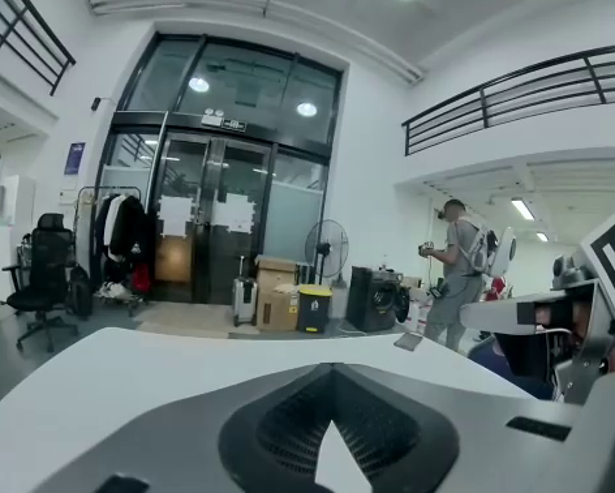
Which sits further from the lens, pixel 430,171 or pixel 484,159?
Pixel 430,171
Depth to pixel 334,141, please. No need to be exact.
~3.1 metres
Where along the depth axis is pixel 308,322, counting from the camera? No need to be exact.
~2.2 metres
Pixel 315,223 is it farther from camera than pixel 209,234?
Yes
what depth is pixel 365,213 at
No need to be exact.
~3.1 metres
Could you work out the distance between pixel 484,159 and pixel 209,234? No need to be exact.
~3.7 metres
